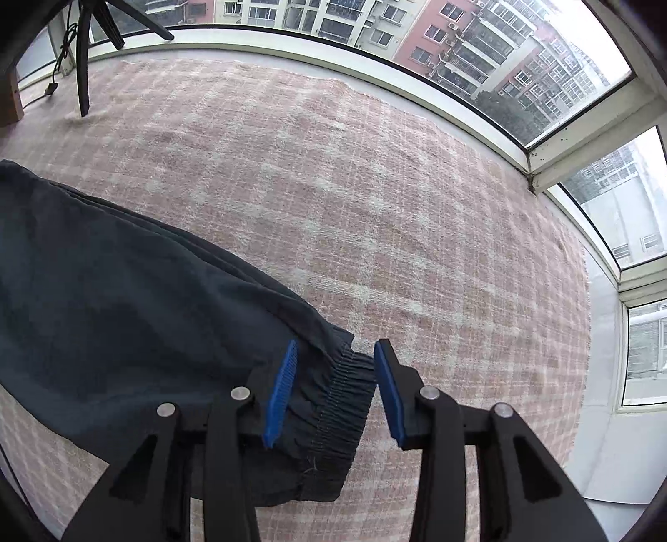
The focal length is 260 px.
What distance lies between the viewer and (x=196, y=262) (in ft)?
0.489

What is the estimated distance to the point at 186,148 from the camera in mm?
172

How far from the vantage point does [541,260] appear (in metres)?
0.272

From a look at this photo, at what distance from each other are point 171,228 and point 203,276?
51 mm

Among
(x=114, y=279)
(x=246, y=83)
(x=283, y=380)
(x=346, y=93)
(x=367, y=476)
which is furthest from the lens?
(x=346, y=93)

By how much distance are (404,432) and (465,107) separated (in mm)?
400

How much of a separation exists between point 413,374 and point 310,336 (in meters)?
0.081

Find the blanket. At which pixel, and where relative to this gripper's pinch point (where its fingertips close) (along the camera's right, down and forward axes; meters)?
[375, 209], offset (0.033, -0.094, 0.076)

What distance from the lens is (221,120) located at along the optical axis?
187 millimetres

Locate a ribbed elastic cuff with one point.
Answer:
(346, 400)

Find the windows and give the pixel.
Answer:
[500,62]

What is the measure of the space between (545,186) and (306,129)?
372 mm

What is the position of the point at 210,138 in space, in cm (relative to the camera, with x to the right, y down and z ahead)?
(-10.7, -12.1, 18.0)

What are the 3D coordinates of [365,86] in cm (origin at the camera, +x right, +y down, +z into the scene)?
(3.8, -23.4, 24.8)

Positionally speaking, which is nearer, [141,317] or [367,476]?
[141,317]

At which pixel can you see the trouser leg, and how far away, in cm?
[125,300], 13.2 cm

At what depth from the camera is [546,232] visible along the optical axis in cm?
29.5

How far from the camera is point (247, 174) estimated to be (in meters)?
0.182

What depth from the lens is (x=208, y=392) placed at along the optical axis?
13.5cm

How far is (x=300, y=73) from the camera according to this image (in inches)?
8.90

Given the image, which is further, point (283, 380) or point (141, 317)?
point (141, 317)
